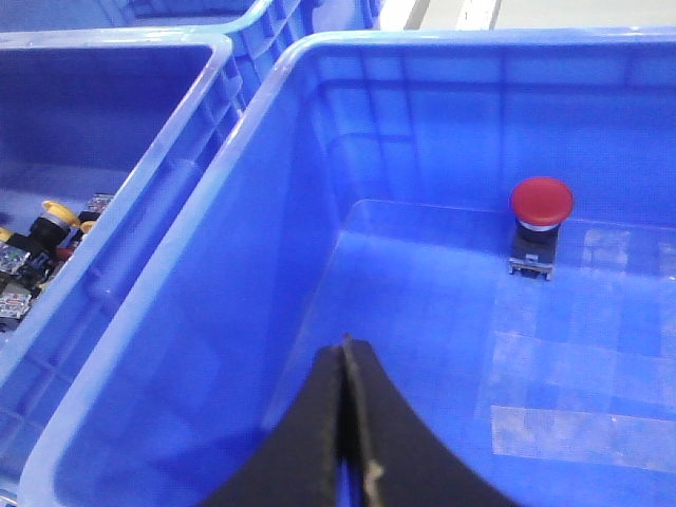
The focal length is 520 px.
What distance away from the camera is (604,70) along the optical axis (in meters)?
0.296

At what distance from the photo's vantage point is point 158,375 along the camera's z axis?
24.8 centimetres

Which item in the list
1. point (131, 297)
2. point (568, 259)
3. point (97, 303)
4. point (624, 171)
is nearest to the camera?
point (131, 297)

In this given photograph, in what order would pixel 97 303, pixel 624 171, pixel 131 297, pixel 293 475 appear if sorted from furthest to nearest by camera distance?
pixel 624 171 > pixel 97 303 > pixel 131 297 > pixel 293 475

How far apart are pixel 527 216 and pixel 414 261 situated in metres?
0.108

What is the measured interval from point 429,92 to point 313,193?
11.0 centimetres

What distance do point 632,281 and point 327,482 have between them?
355 mm

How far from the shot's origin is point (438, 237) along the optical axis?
1.370 feet

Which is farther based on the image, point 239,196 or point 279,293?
point 279,293

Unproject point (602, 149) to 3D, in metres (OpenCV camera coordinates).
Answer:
(0.168, -0.060, 0.338)

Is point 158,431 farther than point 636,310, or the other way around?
point 636,310

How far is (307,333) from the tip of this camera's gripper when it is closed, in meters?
0.274

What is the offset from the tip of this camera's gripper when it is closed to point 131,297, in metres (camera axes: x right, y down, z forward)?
(-0.100, -0.006, 0.129)

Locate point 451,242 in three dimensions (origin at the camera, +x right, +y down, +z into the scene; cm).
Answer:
(8.7, 0.0, 41.2)

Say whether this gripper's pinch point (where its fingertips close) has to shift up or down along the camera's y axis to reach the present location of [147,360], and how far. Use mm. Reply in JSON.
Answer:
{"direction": "down", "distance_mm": 23}

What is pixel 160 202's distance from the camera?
1.013 feet

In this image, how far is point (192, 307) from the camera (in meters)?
0.267

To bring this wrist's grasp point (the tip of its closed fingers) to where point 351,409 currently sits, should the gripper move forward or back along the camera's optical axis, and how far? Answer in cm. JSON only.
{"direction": "back", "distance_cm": 2.5}

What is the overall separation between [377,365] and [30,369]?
0.722ft

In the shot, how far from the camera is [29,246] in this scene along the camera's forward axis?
0.433m

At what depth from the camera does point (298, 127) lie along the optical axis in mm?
353

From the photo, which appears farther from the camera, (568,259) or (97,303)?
(568,259)

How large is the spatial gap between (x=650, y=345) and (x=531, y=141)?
152 millimetres

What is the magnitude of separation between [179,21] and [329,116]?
0.523 metres

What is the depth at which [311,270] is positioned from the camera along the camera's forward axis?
39.9cm

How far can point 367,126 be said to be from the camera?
0.389 m

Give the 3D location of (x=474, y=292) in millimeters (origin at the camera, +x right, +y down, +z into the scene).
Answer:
(98, 37, 384)
